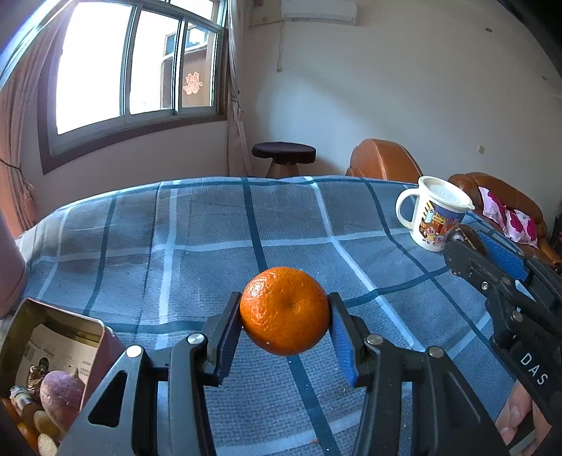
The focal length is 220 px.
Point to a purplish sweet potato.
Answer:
[61,398]

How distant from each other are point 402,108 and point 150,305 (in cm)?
258.0

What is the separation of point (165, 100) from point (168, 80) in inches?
7.10

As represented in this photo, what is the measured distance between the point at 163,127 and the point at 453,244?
1.647 m

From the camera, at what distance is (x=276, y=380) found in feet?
0.437

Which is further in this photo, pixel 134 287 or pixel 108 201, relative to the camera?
pixel 108 201

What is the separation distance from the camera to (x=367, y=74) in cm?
163.1

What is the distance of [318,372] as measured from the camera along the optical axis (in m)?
0.140

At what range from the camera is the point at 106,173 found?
85.3 centimetres

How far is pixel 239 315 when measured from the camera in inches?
3.98

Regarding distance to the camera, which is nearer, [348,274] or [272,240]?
[348,274]

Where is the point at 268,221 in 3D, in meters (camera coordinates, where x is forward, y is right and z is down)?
(0.284, -0.019, -0.026)

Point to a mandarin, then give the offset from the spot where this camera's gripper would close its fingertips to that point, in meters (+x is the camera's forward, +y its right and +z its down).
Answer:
(285, 310), offset (-0.037, 0.001, -0.004)

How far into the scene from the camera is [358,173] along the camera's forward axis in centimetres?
159.7

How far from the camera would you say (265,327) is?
91mm

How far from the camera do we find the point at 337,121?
6.662 ft

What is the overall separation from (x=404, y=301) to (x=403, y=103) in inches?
96.26

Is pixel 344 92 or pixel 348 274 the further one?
pixel 344 92

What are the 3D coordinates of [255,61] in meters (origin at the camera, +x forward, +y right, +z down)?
(1.791, -0.310, -2.047)
